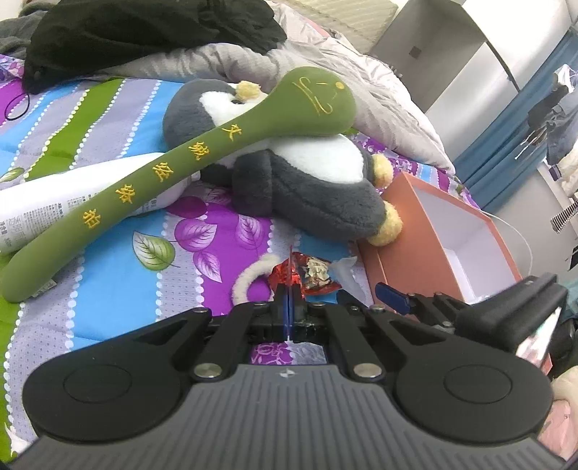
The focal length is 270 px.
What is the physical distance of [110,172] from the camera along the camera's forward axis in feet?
0.660

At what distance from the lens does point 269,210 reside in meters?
0.310

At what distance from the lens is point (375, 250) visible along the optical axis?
352 mm

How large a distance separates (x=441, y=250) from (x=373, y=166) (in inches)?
6.48

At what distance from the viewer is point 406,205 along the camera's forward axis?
318 mm

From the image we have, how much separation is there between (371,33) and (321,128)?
180.9 centimetres

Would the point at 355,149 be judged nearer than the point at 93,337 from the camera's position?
No

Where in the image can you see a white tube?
(54,202)

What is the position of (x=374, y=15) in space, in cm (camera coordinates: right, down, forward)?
(58.4, -145.4, 135.4)

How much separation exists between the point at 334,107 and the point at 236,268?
0.685 feet

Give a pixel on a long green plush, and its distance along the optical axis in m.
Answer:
[202,156], 0.226 m

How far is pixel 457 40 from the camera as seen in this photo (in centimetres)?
129.9

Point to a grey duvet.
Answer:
[361,83]

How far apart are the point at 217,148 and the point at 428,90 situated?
1972 millimetres

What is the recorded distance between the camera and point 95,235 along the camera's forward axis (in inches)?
7.17

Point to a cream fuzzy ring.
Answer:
(253, 278)

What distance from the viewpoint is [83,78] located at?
0.967ft

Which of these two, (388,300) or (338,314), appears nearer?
(338,314)

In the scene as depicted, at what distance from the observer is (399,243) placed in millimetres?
315

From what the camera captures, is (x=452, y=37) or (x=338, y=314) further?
(x=452, y=37)

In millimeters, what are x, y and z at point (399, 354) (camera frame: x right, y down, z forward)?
(30, 34, 64)
